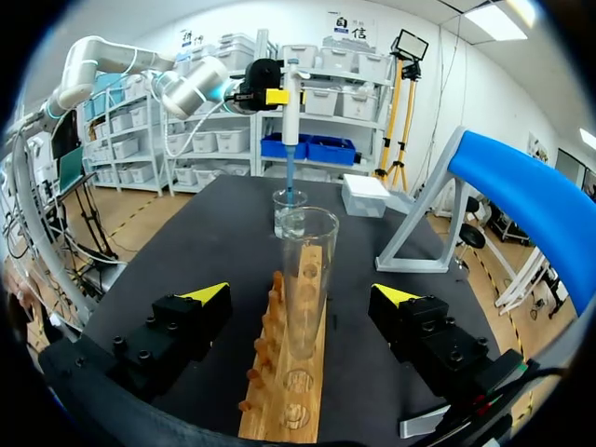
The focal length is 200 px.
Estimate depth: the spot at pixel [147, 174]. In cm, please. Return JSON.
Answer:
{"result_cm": 218.2}
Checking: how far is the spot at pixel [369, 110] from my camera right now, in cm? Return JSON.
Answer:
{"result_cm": 141.3}
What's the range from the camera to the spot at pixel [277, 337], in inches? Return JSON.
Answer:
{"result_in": 7.8}
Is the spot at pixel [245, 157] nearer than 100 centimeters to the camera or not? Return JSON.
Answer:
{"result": false}
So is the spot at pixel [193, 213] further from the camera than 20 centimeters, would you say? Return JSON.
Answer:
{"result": true}
